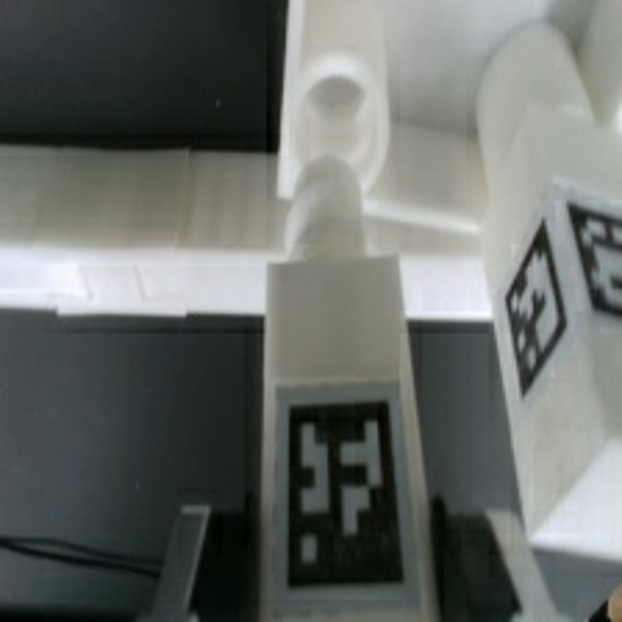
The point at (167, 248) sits 16cm from the camera.
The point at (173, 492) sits 31cm from the camera.
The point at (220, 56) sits 16cm from the camera.
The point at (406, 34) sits 15cm from the camera.
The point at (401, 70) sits 15cm from the camera.
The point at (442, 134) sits 17cm from the camera.
